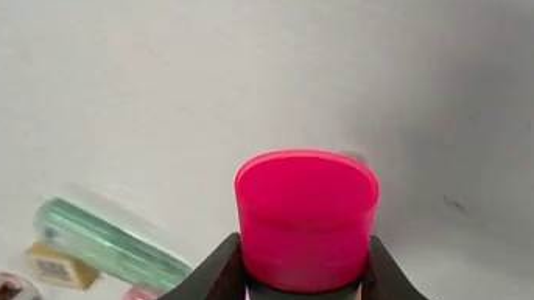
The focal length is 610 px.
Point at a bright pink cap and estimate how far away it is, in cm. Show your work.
Location: (305, 199)
Edge pixels: (307, 150), (307, 291)
Size in the image = 291 - 150 = 141 px
Physical size ~ 3.0 cm
Depth = focal length * physical size / size in the image = 610 * 3.0 / 141 = 13.0 cm
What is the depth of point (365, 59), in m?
0.213
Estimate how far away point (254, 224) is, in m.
0.120
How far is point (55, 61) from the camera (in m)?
0.259
